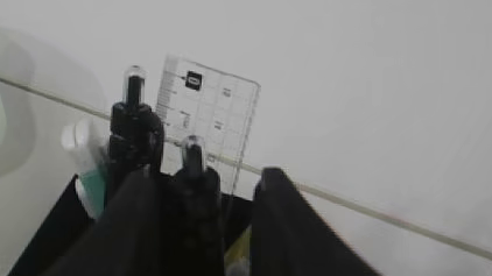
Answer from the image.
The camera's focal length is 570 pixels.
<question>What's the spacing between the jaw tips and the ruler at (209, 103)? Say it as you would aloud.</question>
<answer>four centimetres</answer>
